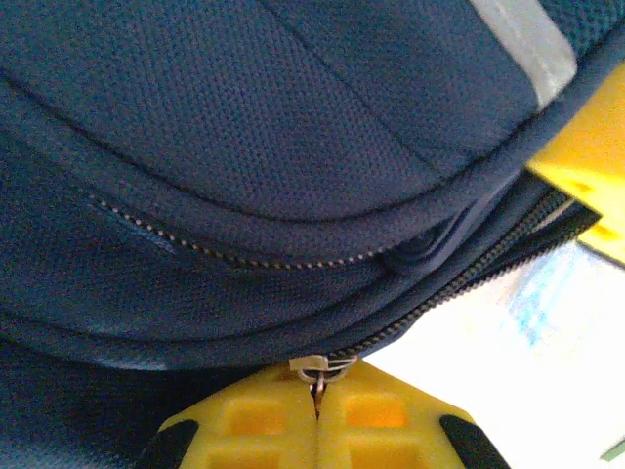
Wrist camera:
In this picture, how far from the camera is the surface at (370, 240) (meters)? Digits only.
0.062
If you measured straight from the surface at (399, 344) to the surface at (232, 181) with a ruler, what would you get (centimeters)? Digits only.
11.3
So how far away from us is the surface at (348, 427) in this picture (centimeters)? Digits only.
6.1
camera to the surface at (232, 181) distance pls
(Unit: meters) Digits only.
0.063
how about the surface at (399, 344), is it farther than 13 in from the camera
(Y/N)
N
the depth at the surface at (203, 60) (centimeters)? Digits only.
6.1
